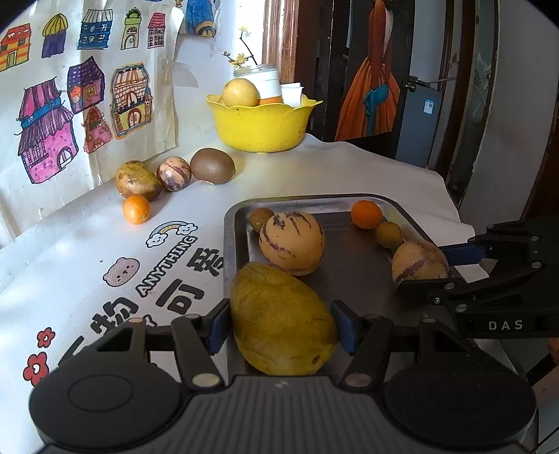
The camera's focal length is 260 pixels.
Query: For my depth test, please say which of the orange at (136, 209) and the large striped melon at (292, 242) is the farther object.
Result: the orange
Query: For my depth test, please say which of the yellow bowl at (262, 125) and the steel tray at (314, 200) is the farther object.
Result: the yellow bowl
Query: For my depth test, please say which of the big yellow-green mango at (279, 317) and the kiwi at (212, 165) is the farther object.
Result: the kiwi
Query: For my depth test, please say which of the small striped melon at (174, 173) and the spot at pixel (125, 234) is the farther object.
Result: the small striped melon at (174, 173)
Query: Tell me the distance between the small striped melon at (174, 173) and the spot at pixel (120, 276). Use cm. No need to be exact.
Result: 16 cm
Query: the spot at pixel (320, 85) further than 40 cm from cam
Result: yes
